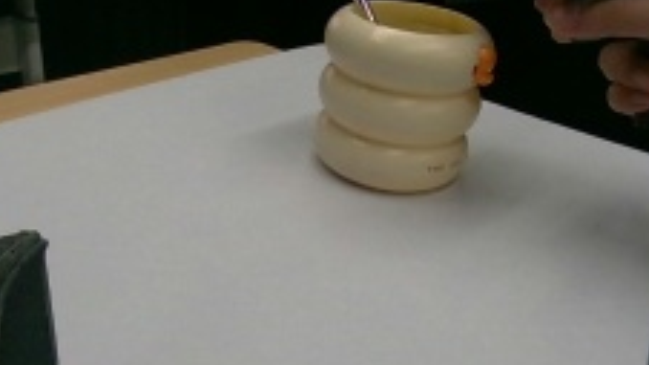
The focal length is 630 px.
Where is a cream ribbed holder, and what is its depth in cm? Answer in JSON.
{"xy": [406, 73], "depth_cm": 34.6}
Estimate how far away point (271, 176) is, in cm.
40.2
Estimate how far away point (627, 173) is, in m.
0.46
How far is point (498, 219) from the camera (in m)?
0.38
